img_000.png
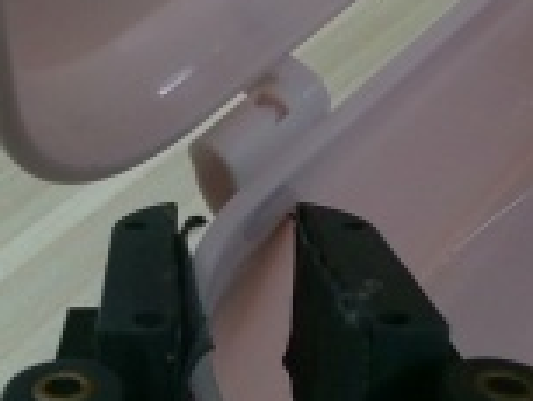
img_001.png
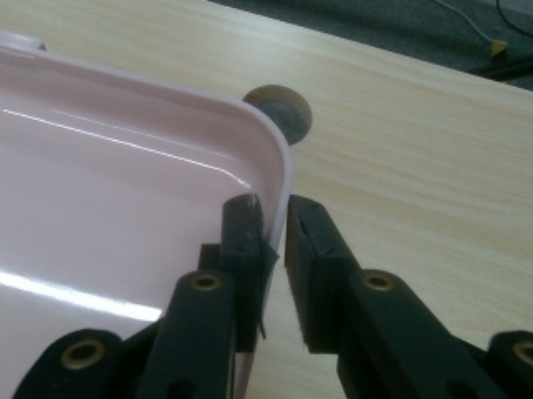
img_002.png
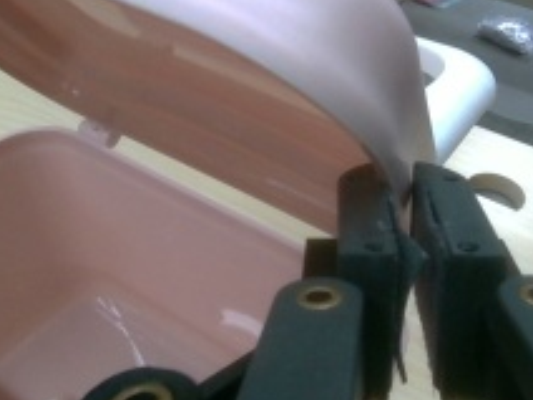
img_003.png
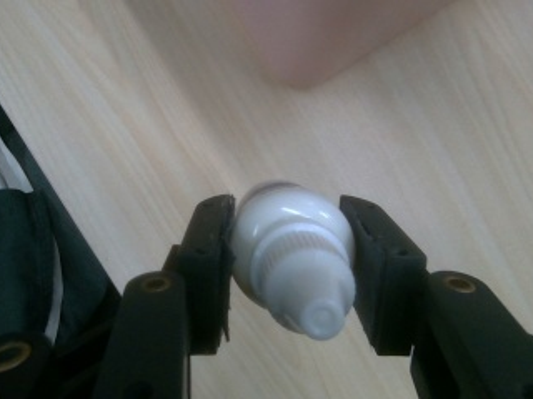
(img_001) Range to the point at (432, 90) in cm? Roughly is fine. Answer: It's about 27 centimeters away.
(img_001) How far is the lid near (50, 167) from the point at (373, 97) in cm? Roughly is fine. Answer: 21 centimeters
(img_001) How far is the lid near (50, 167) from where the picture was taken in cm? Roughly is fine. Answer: Roughly 14 centimeters.
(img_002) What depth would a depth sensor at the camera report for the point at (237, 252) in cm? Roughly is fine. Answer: Close to 26 centimeters.
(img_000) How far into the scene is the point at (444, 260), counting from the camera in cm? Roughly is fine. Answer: Estimated at 24 centimeters.
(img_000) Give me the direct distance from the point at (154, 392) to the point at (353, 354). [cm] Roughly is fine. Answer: approx 2 centimeters
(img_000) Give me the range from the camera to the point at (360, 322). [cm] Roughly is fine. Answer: I'd say 7 centimeters.
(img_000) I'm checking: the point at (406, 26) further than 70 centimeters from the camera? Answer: No.
